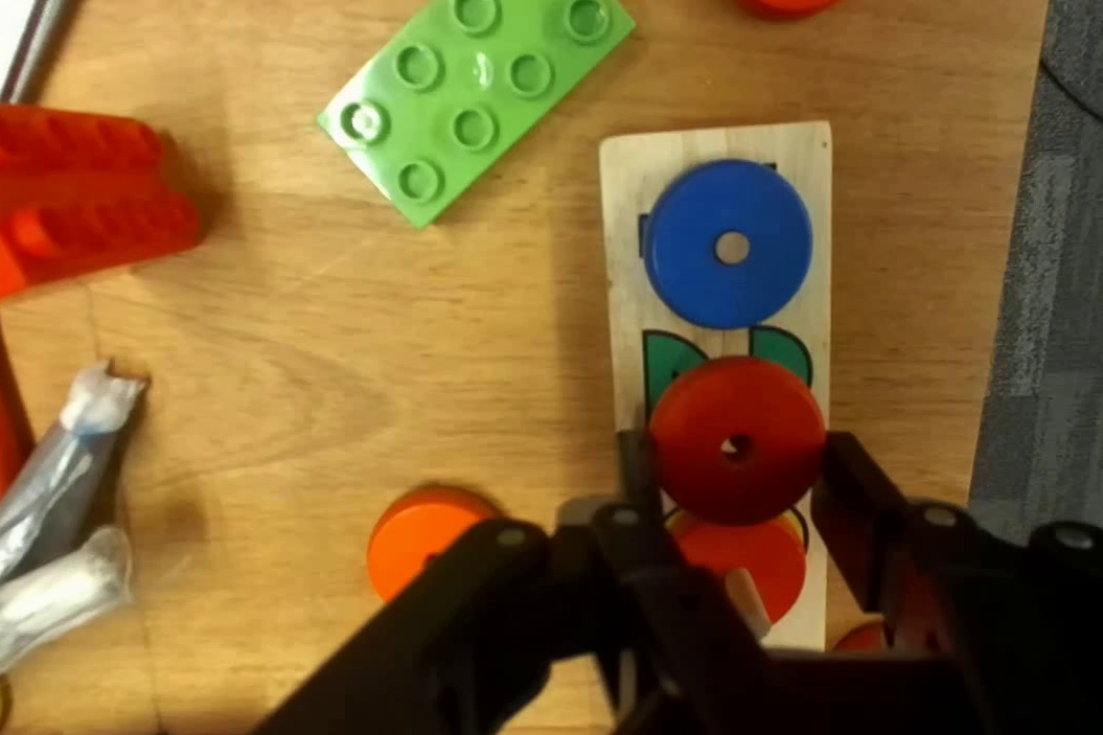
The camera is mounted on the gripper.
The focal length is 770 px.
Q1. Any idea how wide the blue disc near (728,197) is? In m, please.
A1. 0.038 meters.

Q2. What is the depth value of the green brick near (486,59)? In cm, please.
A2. 15.9 centimeters.

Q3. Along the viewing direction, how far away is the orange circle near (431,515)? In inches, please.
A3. 7.9 inches.

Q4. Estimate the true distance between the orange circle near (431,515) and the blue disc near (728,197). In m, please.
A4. 0.109 meters.

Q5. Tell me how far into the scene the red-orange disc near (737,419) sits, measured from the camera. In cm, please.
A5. 16.0 centimeters.

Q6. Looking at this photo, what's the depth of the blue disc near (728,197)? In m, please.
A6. 0.171 meters.

